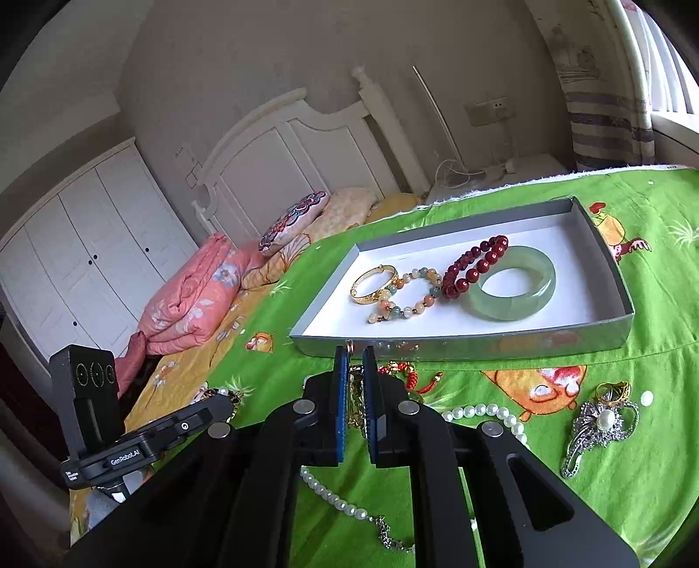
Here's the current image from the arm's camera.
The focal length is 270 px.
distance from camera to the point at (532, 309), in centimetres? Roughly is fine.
around 16 cm

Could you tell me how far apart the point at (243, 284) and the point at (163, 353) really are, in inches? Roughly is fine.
around 23 in

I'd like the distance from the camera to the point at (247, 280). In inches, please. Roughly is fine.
around 45 in

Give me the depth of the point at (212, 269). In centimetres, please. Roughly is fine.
around 109 cm

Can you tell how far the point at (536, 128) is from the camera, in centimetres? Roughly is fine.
around 69 cm

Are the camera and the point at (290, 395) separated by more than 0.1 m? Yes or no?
yes

